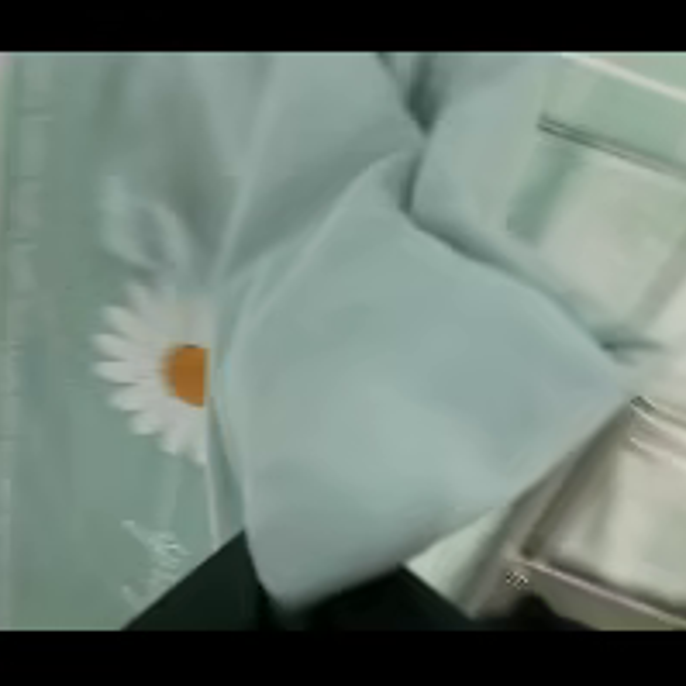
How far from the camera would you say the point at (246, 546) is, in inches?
About 6.6 in.
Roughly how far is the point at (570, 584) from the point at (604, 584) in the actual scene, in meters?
About 0.019 m.
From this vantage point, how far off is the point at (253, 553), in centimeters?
Somewhere near 16.3 cm.
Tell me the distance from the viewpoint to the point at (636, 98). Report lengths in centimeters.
Roughly 35.1 cm.
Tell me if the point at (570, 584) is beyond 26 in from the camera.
nope
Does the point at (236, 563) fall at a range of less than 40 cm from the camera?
yep
